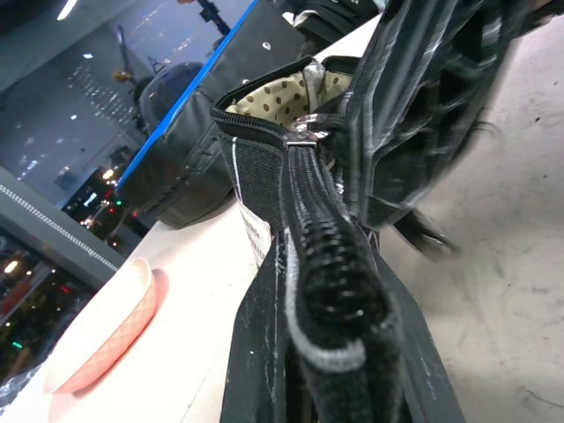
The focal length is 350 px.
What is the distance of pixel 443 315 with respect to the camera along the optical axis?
145 mm

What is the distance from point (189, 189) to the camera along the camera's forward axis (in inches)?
16.58

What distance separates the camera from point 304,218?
0.06 metres

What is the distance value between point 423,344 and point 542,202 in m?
0.12

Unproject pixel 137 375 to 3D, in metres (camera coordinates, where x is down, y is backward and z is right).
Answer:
(0.140, -0.298, -0.125)

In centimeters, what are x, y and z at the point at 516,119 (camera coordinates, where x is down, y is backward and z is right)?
(-5.4, -19.5, 13.3)

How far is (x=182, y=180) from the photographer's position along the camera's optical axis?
41.1cm

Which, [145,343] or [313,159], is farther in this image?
[145,343]

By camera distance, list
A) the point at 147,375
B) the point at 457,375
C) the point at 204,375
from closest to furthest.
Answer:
1. the point at 457,375
2. the point at 204,375
3. the point at 147,375

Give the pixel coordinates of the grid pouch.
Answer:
(308, 265)

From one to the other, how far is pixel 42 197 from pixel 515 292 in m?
0.87

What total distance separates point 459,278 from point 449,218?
0.128ft

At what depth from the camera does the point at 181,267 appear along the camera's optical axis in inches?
15.94

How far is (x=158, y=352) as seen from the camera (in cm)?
30.0

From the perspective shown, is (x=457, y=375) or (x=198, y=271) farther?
(x=198, y=271)

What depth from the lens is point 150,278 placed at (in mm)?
358

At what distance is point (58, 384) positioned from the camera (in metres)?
0.34

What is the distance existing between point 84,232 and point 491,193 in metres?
0.83
